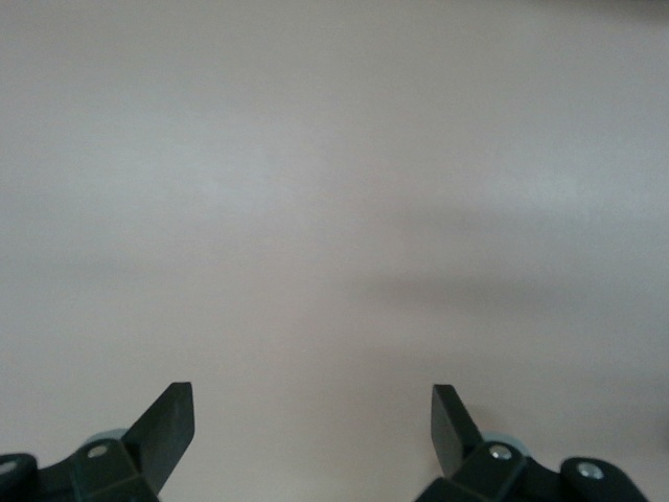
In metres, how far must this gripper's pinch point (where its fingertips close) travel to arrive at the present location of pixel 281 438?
0.456

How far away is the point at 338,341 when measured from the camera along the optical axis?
549 millimetres

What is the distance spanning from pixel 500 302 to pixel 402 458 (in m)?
0.258

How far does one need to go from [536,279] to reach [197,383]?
0.482 metres

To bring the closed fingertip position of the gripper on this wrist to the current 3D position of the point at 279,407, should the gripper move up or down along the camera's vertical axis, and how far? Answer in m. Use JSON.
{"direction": "down", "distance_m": 0.149}

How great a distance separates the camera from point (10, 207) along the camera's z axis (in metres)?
0.534

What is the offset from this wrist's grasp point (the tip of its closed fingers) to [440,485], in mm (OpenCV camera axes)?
(32, -13, -78)

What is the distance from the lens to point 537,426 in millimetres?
559

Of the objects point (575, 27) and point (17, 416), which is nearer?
point (575, 27)

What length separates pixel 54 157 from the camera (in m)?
0.524

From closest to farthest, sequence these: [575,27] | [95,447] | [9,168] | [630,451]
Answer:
[95,447]
[575,27]
[9,168]
[630,451]

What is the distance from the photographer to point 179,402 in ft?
0.447

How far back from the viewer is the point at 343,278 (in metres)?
0.537

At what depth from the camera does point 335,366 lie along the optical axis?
55.4 centimetres

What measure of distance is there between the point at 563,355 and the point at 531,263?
13.6cm

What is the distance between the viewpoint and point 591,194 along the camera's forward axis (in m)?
0.515

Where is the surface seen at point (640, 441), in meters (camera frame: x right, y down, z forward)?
(0.420, 0.259, 0.559)

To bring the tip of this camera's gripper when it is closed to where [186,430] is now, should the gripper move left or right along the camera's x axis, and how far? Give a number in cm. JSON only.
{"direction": "left", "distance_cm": 4.4}

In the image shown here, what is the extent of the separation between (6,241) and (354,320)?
0.480 metres

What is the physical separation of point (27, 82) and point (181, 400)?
57.3 cm

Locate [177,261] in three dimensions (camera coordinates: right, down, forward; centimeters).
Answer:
(-21.4, 0.9, 53.9)

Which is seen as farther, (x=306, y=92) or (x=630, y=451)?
(x=630, y=451)

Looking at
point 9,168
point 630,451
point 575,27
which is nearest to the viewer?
point 575,27

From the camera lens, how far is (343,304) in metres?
0.542

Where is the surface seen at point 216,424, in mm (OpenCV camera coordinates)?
(-171, 238, 569)

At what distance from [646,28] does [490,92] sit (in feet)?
0.642

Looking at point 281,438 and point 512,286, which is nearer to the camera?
point 512,286
